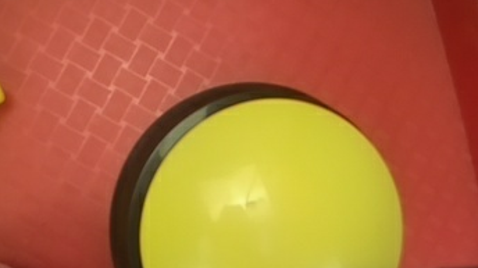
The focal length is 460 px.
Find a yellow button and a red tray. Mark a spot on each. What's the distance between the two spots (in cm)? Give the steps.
Yellow button: pixel (271, 222), depth ≈ 11.2 cm
Red tray: pixel (361, 0), depth ≈ 15.5 cm
Gap across the image ≈ 7.9 cm
Depth gap = 15.5 - 11.2 = 4.3 cm
Total distance = √(gap across the image² + depth gap²) = √(7.9² + 4.3²) = 9.0 cm
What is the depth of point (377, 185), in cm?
12.2
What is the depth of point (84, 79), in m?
0.141
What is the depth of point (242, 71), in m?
0.149
